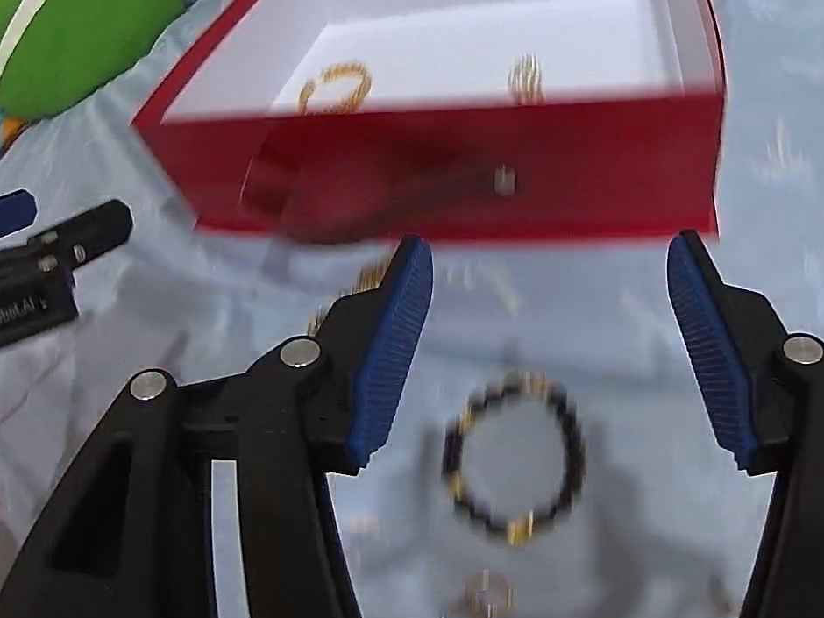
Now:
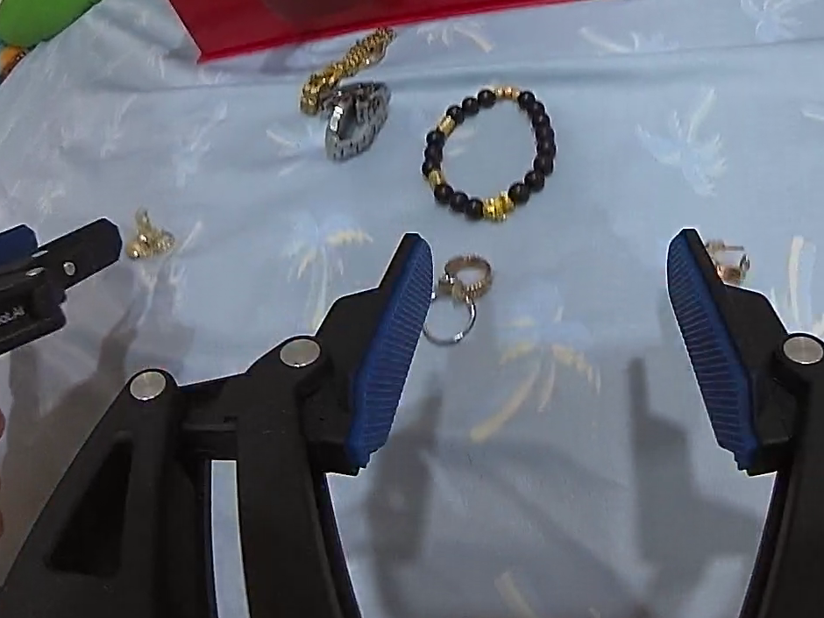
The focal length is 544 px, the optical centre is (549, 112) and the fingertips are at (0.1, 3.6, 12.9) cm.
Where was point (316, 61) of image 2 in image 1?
[321, 277]
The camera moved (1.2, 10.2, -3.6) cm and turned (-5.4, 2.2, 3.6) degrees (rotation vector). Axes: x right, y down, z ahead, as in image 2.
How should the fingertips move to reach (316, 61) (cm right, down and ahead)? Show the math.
In image 1: (321, 277)
Lens distortion: too large to triangulate
Depth by eye ~ 30.4 cm
Right of the camera ~ -14.0 cm
Down from the camera ~ -3.1 cm
Offset = (right, down, depth) - fingertips = (-14.0, -3.1, 30.4) - (0.1, 3.6, 12.9) = (-14.1, -6.7, 17.5) cm
If I closed now, would that point be between the fingertips? no
